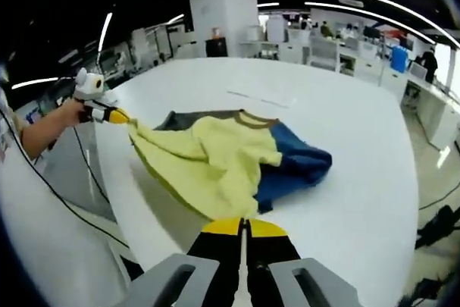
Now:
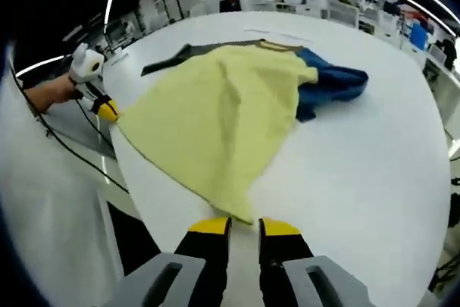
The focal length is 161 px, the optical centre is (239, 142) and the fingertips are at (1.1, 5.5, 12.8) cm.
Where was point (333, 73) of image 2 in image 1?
[297, 158]
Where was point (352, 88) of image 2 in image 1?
[314, 174]
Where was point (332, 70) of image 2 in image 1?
[297, 155]
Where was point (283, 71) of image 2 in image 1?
[253, 158]
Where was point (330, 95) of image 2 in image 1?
[291, 182]
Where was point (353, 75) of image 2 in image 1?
[317, 160]
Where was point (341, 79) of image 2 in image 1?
[304, 165]
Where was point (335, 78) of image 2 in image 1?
[298, 164]
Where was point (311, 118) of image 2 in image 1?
[268, 211]
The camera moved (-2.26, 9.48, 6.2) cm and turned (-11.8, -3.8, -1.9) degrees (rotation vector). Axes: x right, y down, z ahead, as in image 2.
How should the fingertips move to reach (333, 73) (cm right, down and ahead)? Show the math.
Match in image 1: (297, 158)
Lens distortion: too large to triangulate
Estimated depth: about 21.0 cm
Right of the camera: about 15.3 cm
Down from the camera: about -11.2 cm
Offset = (right, down, depth) - fingertips = (15.3, -11.2, 21.0) - (1.1, 5.5, 12.8) = (14.2, -16.7, 8.2) cm
Would the fingertips close on that exact spot? no
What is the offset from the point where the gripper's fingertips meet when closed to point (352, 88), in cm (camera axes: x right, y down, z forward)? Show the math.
Match in image 1: (314, 174)
Lens distortion: too large to triangulate
Estimated depth: about 19.4 cm
Right of the camera: about 17.4 cm
Down from the camera: about -8.4 cm
Offset = (right, down, depth) - fingertips = (17.4, -8.4, 19.4) - (1.1, 5.5, 12.8) = (16.3, -13.9, 6.6) cm
Would the fingertips close on that exact spot? no
